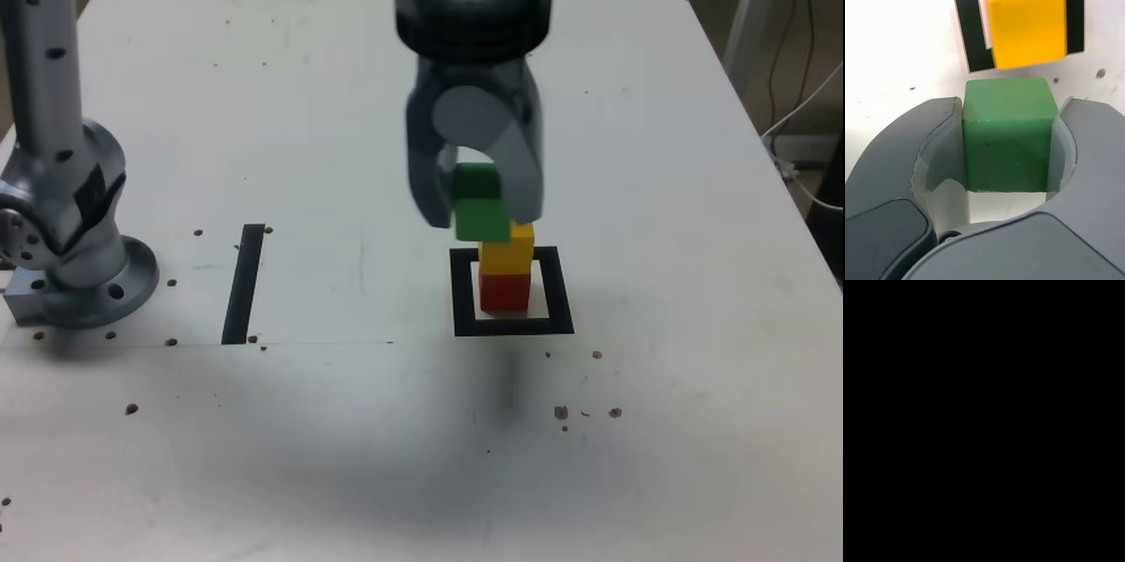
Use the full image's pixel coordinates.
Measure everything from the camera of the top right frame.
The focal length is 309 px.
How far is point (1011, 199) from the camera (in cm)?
32.8
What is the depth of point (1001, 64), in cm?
17.9
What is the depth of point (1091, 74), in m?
0.27
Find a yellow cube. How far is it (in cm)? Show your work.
Location: (1027, 23)
Edges: (988, 26), (1065, 14)
Span in pixels = √((1065 − 988)² + (26 − 14)²) = 78 px
Physical span ≈ 4.2 cm
Depth = focal length × physical span ÷ span in pixels = 309 × 4.2 ÷ 78 = 16.6 cm
